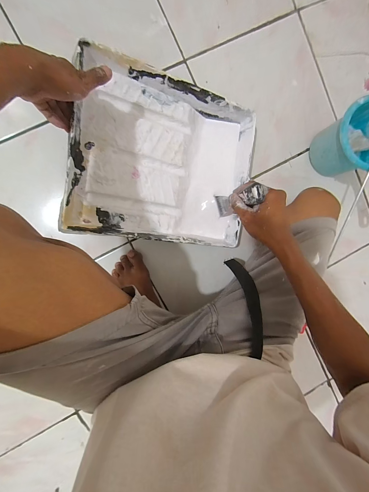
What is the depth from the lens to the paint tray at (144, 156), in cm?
41.7
